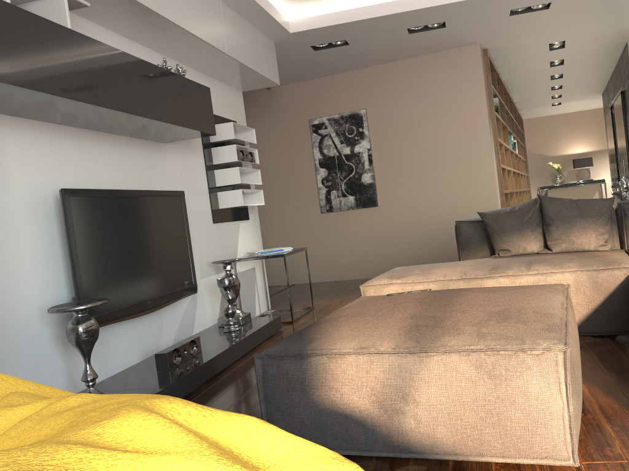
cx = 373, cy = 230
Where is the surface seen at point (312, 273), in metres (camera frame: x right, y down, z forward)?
(-0.78, 0.55, 6.83)

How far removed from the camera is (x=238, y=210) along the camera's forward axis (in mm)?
4732

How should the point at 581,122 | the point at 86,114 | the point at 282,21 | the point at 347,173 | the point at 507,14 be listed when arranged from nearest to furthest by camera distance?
the point at 86,114 < the point at 282,21 < the point at 507,14 < the point at 347,173 < the point at 581,122

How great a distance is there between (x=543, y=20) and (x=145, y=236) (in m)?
4.35

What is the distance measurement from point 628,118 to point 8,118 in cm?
706

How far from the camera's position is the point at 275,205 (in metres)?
6.93

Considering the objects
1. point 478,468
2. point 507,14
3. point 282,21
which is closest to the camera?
point 478,468

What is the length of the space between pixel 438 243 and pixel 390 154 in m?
1.18

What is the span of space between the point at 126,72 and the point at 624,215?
3.04m

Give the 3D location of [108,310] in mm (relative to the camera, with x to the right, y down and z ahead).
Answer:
(-1355, 411, 2757)

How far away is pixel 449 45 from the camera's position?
19.3ft

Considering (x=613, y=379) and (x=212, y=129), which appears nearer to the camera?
(x=613, y=379)

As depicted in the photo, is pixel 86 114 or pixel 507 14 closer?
pixel 86 114

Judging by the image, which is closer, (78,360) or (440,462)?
(440,462)

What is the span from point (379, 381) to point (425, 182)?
4.70 metres

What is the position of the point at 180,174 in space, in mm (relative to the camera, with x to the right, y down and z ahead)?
(-1385, -399, 3865)

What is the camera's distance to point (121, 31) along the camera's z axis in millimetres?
3299

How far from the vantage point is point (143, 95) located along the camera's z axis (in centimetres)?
285

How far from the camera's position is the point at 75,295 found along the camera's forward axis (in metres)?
2.57

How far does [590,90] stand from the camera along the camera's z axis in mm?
9877

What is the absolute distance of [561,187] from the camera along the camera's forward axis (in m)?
12.2

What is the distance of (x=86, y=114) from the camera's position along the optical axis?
8.60 ft

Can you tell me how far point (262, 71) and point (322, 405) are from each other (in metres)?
3.57
